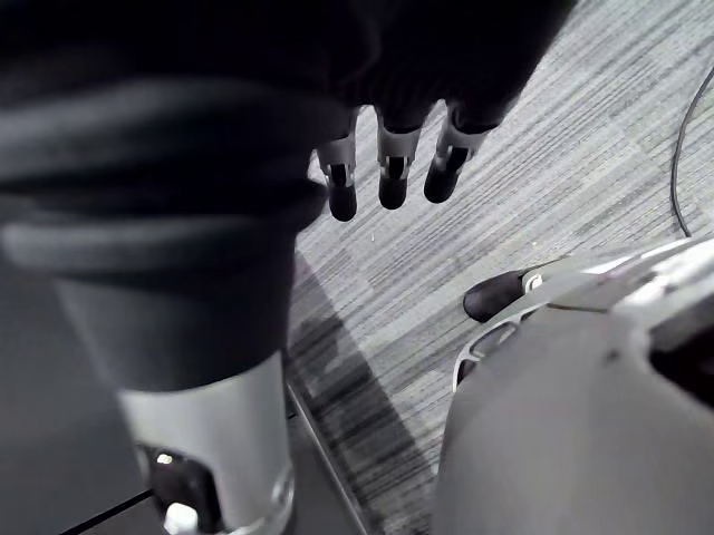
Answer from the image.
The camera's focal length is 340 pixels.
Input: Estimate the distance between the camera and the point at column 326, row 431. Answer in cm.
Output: 68.1 centimetres
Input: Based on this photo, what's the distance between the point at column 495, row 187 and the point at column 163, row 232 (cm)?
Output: 61.9 centimetres
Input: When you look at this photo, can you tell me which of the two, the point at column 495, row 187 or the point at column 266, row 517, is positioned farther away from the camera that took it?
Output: the point at column 495, row 187
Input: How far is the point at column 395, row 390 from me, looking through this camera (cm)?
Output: 62.5 centimetres
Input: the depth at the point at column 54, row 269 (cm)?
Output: 4.7 centimetres
